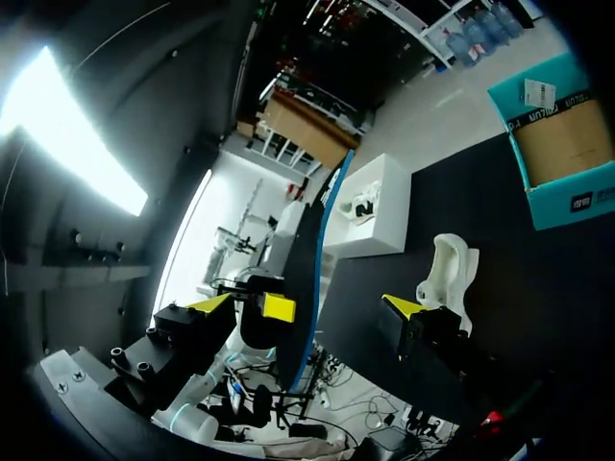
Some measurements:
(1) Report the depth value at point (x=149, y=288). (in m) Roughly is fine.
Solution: It's 3.72 meters away.
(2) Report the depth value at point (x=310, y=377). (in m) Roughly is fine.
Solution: It's 1.66 meters away.
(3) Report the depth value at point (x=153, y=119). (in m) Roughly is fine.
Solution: It's 2.28 meters away.
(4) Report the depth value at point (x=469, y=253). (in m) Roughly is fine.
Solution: It's 0.34 meters away.
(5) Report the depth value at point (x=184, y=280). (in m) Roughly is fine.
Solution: It's 4.12 meters away.
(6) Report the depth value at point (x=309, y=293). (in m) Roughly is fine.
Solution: It's 0.16 meters away.
